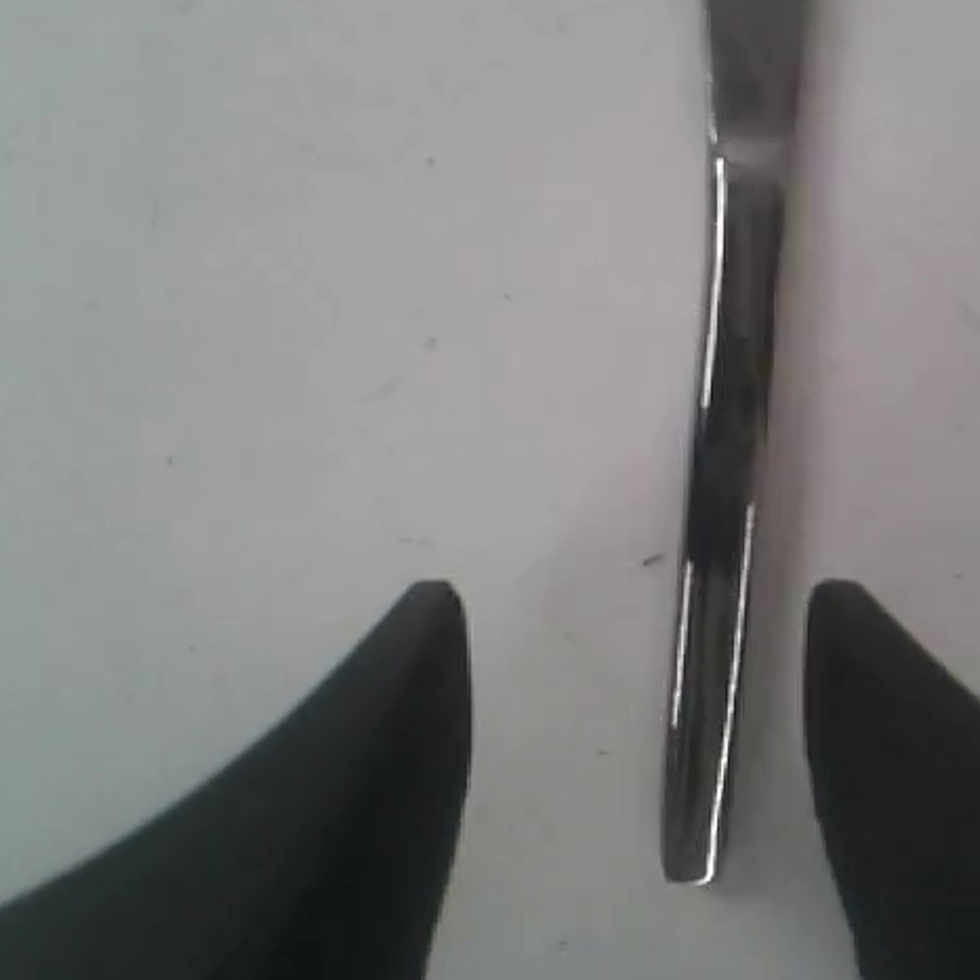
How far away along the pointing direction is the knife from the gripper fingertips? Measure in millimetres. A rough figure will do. 54 millimeters.
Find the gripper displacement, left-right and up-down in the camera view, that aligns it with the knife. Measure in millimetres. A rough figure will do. Right by 17 millimeters, then up by 76 millimeters.
